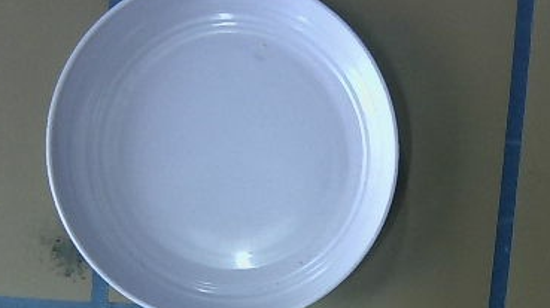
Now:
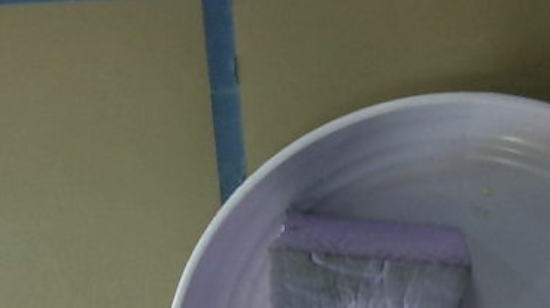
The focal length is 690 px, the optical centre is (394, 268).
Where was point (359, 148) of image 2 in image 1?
[186, 1]
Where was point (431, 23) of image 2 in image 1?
out of view
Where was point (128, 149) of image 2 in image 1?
out of view
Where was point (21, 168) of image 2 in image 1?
out of view
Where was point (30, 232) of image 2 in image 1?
out of view
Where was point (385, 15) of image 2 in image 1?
out of view
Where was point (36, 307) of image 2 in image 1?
out of view
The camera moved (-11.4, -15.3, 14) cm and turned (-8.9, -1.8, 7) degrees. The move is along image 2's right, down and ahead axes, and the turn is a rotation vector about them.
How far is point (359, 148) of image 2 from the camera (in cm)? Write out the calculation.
Match in image 1: (186, 1)
Lens distortion: small
Without the rotation = (186, 1) rotated by (8.9, 1.8, -7) degrees = (155, -99)
Shift in y = -99 - 148 = -247 px
Pixels from centre = -99 - 268 = -367 px
Depth = (focal length · move down - pixels from centre · move ahead) / shift = (690 · (-15.3) - (-367) · 14) / (-247) = (-10557 - (-5138)) / (-247) = -5419 / (-247) = 21.9 cm
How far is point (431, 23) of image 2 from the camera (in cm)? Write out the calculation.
Match in image 1: out of view, so can't triangulate
Depth ≈ 22.8 cm
